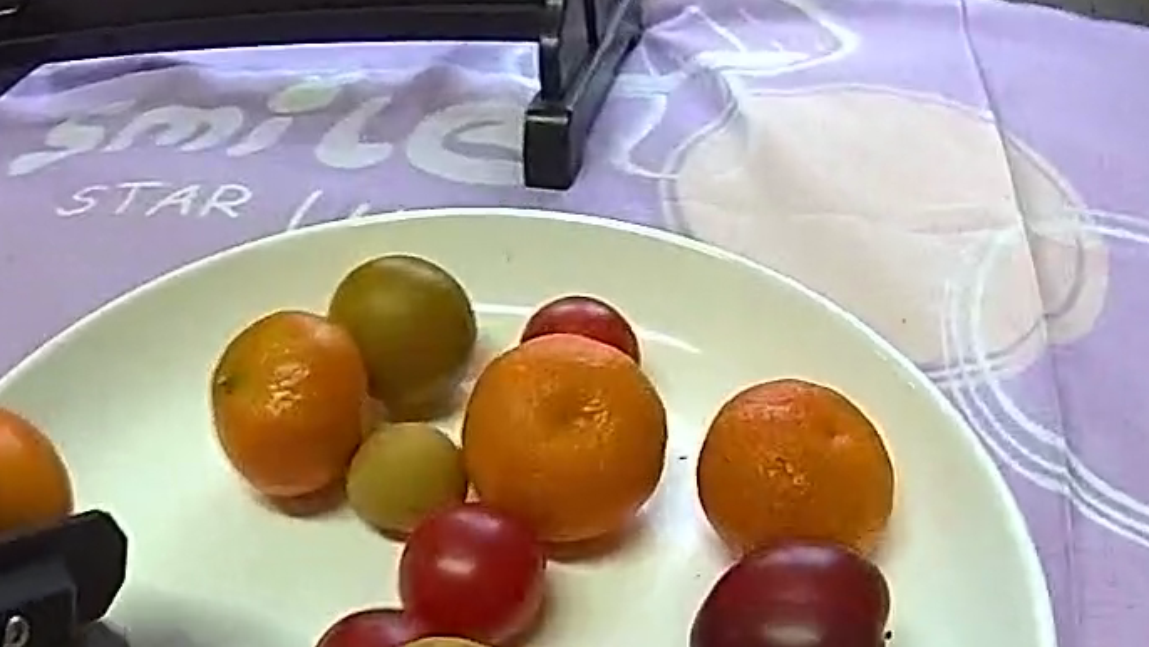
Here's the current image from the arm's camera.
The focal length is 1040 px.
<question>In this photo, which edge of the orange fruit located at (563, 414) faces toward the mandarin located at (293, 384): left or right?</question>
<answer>left</answer>
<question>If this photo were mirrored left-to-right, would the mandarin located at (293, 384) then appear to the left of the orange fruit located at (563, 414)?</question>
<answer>no</answer>
